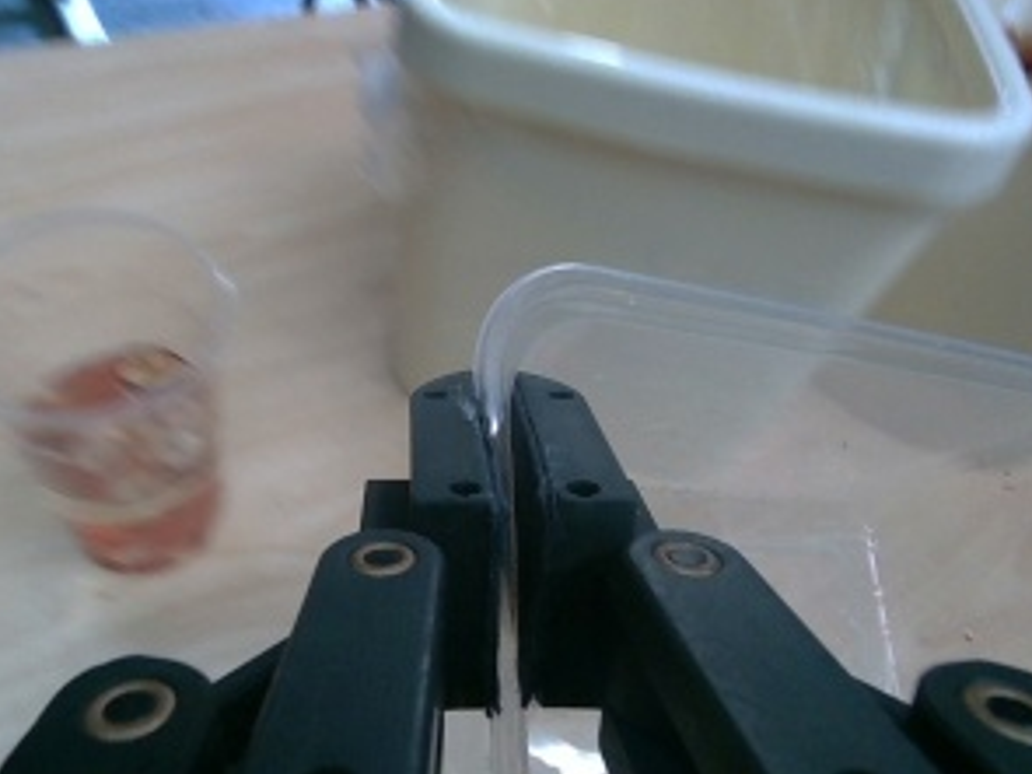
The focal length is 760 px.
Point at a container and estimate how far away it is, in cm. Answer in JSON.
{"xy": [746, 138], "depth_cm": 17.2}
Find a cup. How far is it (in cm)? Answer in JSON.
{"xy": [78, 306], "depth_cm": 30.6}
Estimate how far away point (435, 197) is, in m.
0.216
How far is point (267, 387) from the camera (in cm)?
29.1
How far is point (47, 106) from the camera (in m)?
0.389
